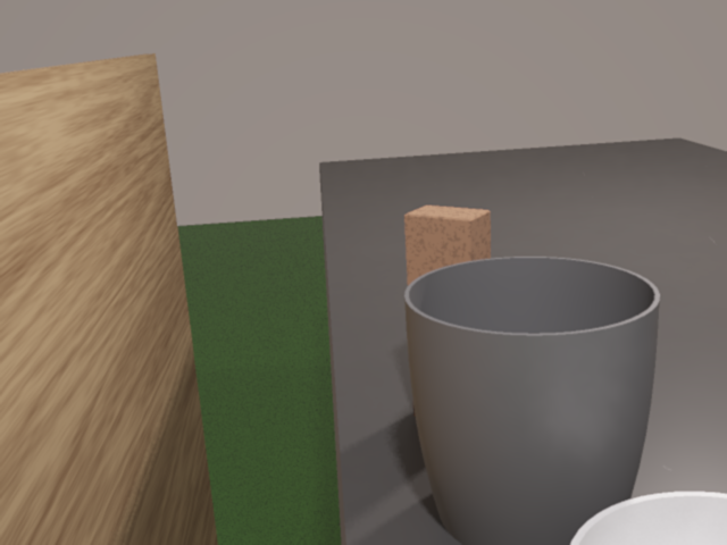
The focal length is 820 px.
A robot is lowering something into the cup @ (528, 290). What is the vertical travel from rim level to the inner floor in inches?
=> 3.8
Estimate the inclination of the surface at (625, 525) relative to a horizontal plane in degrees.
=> 83
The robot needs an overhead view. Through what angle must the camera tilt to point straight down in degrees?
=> 73
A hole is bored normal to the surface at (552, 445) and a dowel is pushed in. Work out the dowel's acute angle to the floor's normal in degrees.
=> 86
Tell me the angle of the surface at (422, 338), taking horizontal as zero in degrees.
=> 90
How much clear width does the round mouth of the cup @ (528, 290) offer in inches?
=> 3.7
